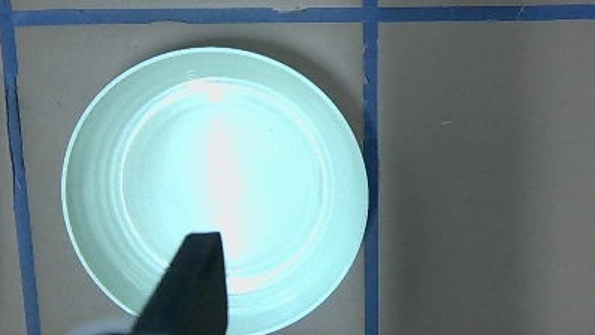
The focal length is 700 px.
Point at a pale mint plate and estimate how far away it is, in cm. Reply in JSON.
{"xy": [207, 139], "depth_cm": 46.5}
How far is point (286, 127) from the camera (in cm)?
46.3
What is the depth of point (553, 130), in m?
0.47
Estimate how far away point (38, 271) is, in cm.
48.4
